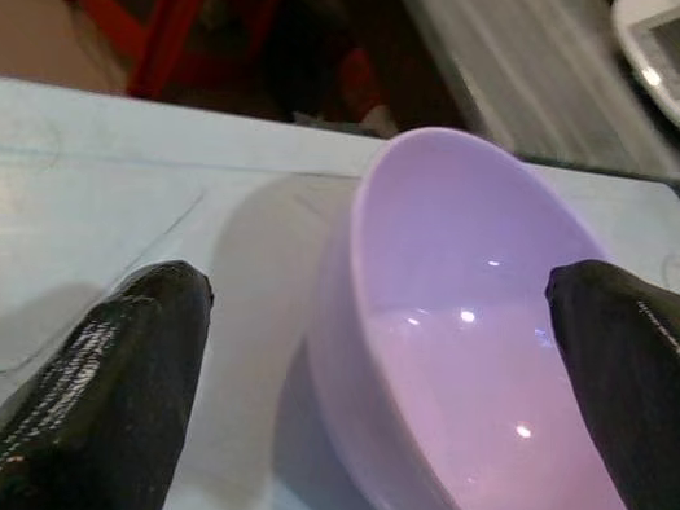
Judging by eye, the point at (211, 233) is 0.165 m from the camera.
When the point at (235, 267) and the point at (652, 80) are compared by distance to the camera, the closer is the point at (235, 267).
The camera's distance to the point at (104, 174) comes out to 0.155 m.
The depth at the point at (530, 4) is 0.444 m.
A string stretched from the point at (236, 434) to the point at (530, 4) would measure 0.444 m.
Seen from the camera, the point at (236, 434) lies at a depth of 0.140 m.
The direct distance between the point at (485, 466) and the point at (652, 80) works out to 0.471 m.
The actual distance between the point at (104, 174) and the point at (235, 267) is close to 0.045 m.
